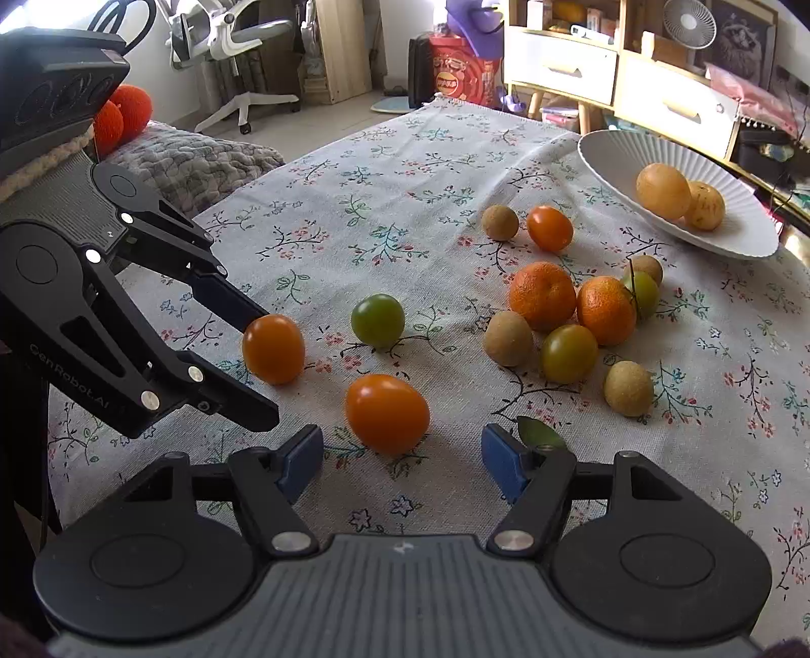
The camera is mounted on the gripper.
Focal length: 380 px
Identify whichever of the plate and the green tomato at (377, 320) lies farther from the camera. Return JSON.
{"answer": "plate"}

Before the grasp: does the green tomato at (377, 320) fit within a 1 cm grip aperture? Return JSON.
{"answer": false}

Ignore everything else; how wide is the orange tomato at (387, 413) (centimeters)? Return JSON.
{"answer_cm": 3.7}

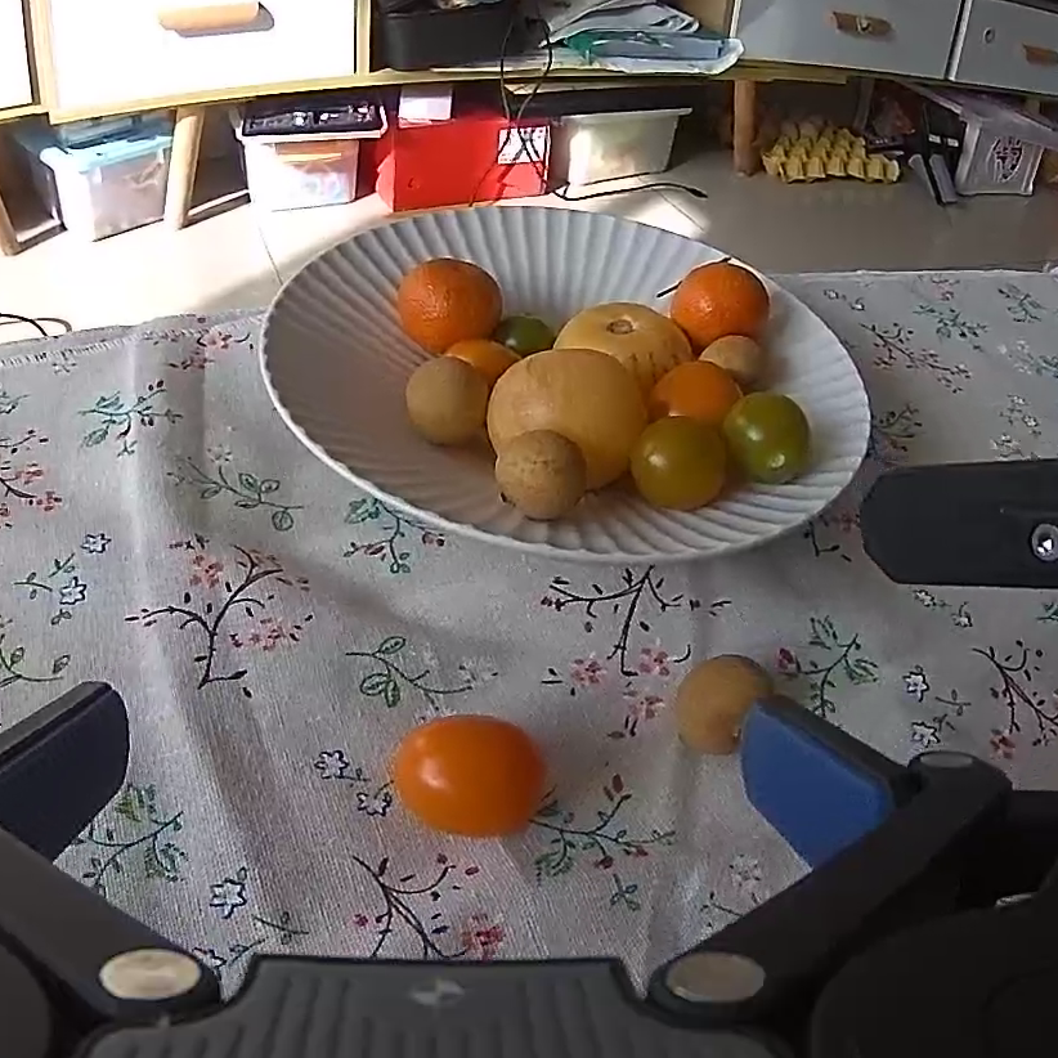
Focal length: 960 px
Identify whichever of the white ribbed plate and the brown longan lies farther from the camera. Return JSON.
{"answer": "white ribbed plate"}

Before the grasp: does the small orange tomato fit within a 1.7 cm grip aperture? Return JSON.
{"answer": false}

